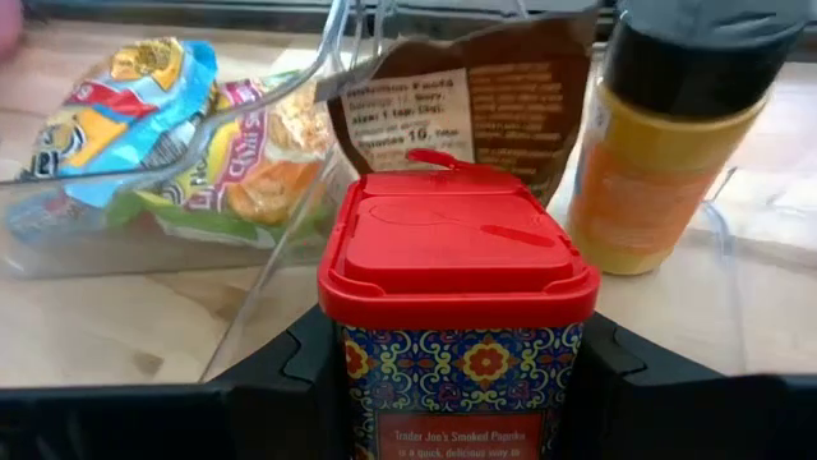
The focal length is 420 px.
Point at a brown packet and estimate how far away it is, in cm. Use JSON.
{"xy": [475, 97], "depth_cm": 10.7}
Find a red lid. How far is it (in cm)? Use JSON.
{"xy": [452, 257], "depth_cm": 6.8}
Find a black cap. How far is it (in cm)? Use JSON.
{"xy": [691, 82], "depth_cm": 10.9}
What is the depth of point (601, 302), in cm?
18.2
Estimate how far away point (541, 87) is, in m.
0.106
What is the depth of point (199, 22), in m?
0.395
